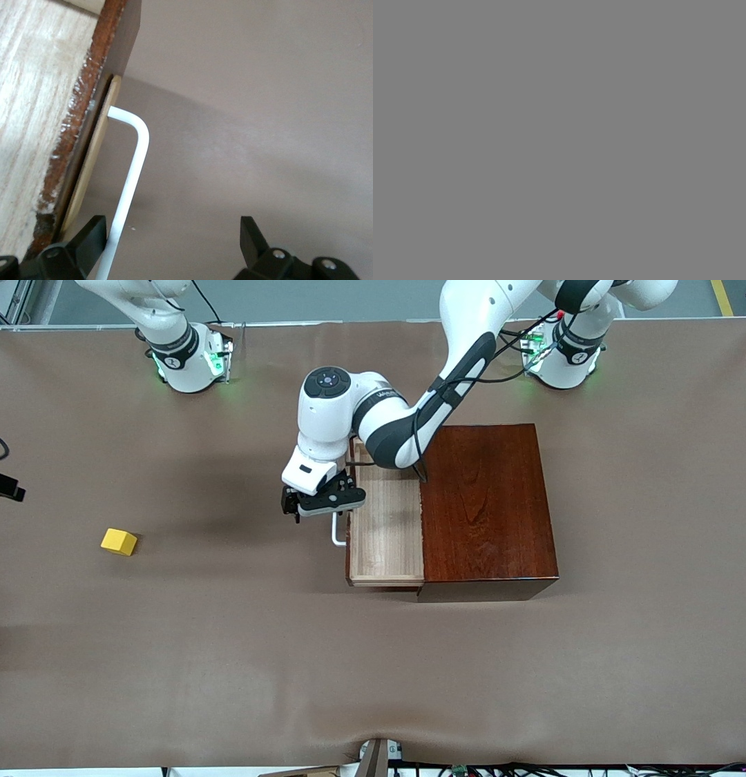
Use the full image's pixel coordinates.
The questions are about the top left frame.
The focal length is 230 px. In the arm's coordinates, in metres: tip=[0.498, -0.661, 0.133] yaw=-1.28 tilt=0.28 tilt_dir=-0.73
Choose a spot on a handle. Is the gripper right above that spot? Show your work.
Handle: pixel (131, 175)
Spot straight below the gripper: (155, 195)
Error right in the image: about -0.029 m
Error up in the image: about 0.041 m
Image right, in the arm's axes = (cos(yaw), sin(yaw)) = (cos(-1.28), sin(-1.28)) = (0.287, -0.958)
Image up, in the arm's axes = (-sin(yaw), cos(yaw)) = (0.958, 0.287)
Move = error right * image right + error up * image up = -0.029 * (0.287, -0.958) + 0.041 * (0.958, 0.287) = (0.031, 0.040) m
New position = tip + move = (0.498, -0.661) + (0.031, 0.040) = (0.529, -0.621) m
Length of the move = sqrt(0.031^2 + 0.040^2) = 0.051 m
Lined up (within 0.02 m)? 0.051 >= 0.02, so no
